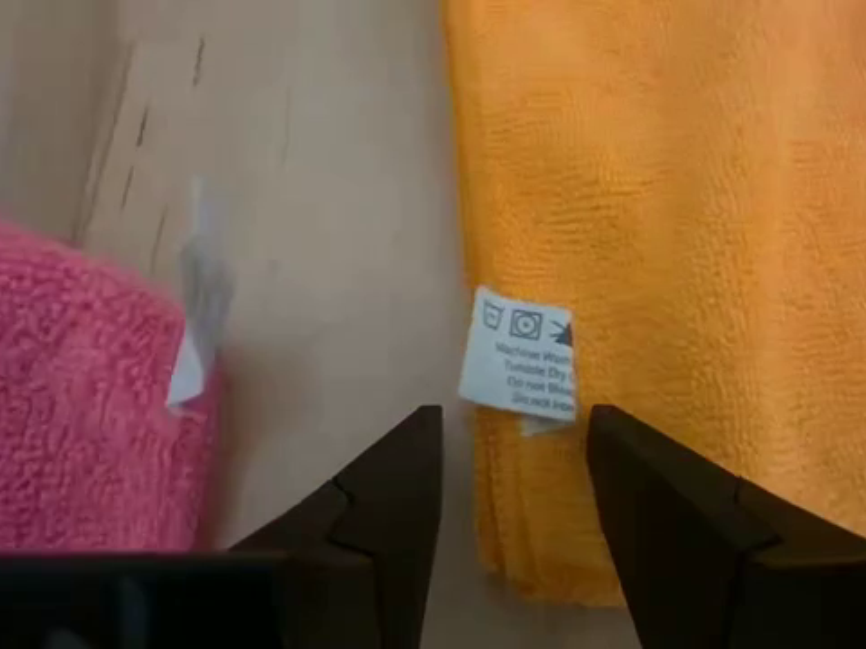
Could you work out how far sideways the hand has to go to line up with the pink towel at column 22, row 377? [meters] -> left by 0.079
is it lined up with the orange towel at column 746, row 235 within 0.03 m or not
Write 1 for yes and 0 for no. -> 0
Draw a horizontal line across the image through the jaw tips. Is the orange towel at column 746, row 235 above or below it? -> above
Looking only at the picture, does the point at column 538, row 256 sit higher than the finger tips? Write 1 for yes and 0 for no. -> 1
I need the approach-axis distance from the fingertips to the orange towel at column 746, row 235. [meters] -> 0.024
